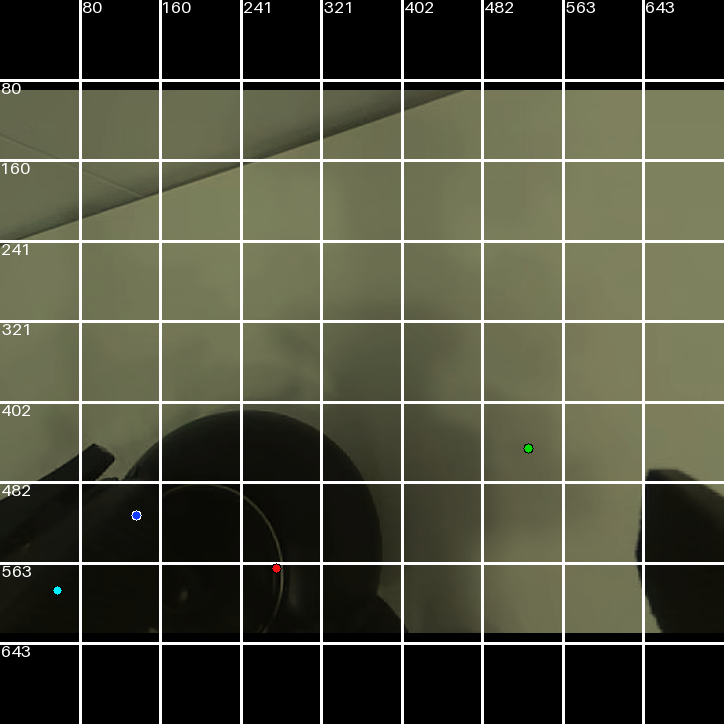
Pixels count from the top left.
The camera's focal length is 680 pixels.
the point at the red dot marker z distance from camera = 24.4 centimetres
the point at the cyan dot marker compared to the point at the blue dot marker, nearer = the point at the cyan dot marker
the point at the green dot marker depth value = 33.8 centimetres
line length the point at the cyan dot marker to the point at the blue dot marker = 2.2 centimetres
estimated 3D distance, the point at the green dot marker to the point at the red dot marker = 15.0 centimetres
